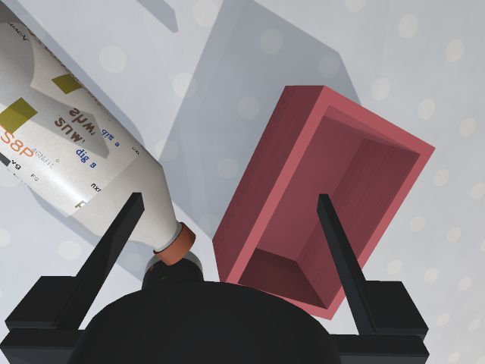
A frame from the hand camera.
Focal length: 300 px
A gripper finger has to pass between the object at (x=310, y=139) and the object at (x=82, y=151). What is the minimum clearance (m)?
0.02 m
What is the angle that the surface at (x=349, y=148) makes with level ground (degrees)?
0 deg
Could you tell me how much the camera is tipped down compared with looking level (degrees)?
69 deg
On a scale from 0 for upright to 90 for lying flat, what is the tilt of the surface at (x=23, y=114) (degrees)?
76 deg
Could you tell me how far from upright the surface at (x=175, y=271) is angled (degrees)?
0 deg
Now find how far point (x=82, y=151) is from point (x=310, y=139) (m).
0.13 m
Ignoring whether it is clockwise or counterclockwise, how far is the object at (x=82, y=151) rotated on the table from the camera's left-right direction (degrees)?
52 deg
